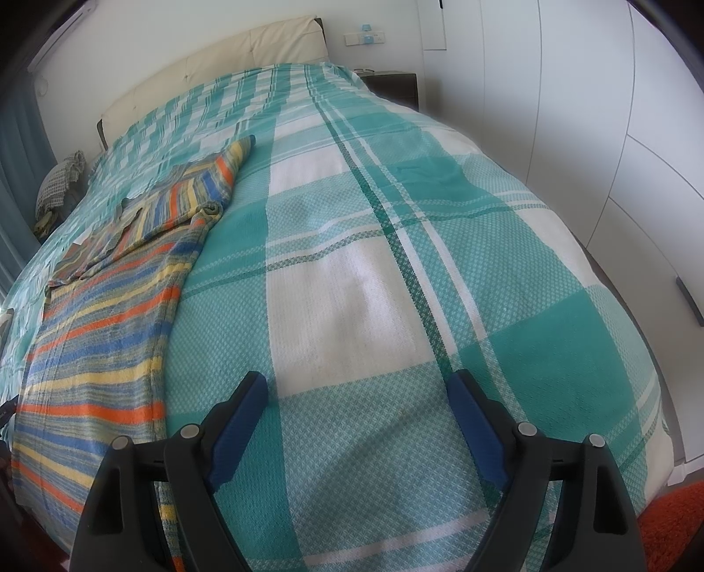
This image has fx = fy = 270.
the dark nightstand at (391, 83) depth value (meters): 1.155
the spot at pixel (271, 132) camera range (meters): 0.352
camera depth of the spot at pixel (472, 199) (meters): 0.175
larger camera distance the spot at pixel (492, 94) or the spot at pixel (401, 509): spot at pixel (492, 94)
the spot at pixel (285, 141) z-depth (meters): 0.307
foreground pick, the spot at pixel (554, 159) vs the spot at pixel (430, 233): spot at pixel (430, 233)
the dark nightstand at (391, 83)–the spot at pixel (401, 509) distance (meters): 1.707
